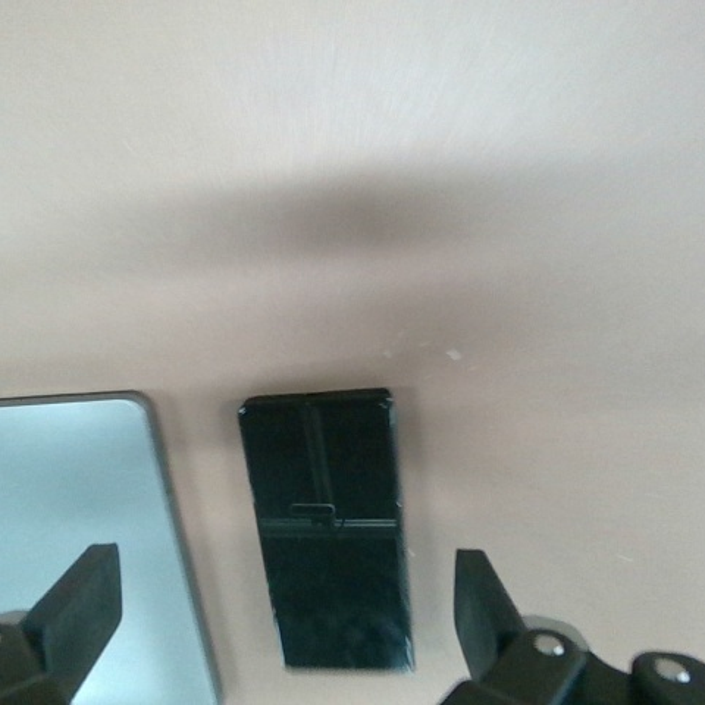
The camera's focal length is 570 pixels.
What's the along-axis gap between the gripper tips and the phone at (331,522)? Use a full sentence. The forward distance from the fingertips along the tool axis to the phone at (331,522) is 11cm.
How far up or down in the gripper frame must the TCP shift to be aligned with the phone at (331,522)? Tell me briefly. Go 4cm down.
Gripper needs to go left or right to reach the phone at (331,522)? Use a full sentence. With the gripper as reference, the phone at (331,522) sits to the right.
